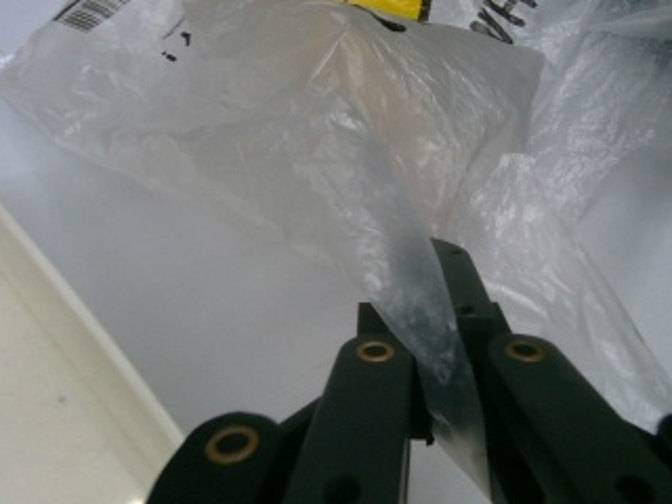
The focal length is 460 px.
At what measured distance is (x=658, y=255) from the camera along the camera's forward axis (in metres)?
0.29

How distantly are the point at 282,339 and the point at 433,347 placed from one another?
146 mm

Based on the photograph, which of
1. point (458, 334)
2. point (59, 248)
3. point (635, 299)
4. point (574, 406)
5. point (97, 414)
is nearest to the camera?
point (574, 406)

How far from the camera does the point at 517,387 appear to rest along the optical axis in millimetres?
62

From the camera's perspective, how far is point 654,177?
0.33m

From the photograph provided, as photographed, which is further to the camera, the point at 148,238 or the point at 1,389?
the point at 148,238

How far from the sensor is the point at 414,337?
85mm

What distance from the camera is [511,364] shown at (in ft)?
0.22

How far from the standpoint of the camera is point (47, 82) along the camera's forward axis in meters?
0.27

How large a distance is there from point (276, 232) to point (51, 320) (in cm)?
10.7

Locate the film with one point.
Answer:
(351, 135)

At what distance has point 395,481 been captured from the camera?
0.05m

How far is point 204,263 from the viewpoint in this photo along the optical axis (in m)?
0.23

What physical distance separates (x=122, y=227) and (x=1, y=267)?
0.169 feet

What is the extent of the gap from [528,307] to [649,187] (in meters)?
0.18

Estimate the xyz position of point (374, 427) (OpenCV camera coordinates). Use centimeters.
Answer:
(0.5, 2.2, 5.8)

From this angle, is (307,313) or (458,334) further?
(307,313)

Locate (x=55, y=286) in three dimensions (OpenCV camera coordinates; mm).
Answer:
(-72, 9, 124)
